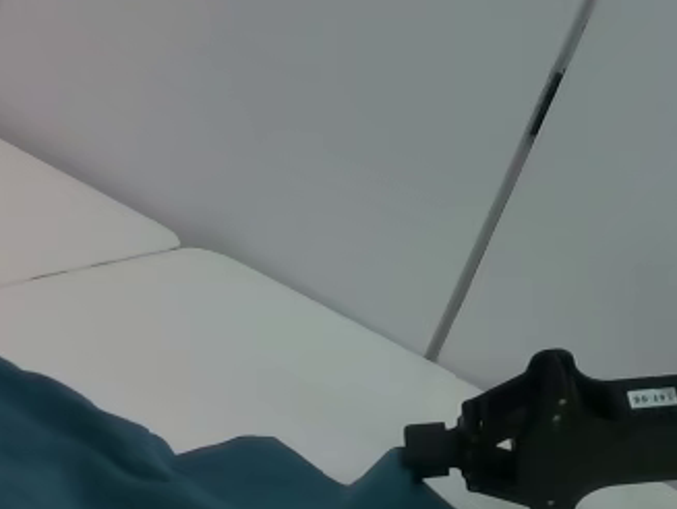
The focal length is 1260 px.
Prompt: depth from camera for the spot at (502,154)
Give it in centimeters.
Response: 77.3 cm or so.

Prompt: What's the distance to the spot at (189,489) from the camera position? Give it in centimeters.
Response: Estimated at 49.7 cm.

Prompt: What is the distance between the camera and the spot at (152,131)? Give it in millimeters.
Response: 868 mm from the camera.

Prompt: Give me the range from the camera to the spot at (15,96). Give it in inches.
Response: 35.6 in, roughly.

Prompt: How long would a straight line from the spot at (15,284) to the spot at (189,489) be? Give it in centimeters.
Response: roughly 22.2 cm

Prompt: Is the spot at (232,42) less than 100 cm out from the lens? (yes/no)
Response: yes

